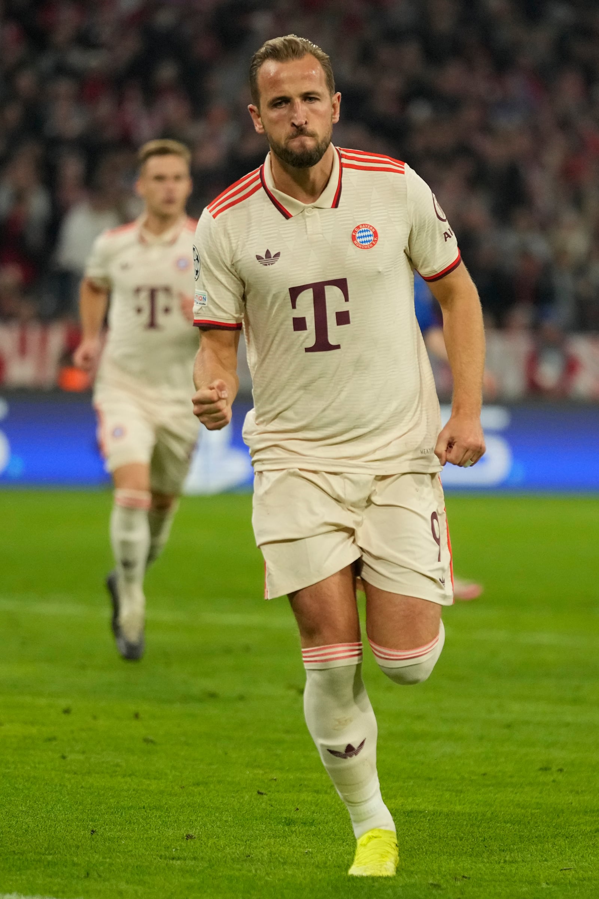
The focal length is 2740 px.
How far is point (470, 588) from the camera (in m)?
18.38
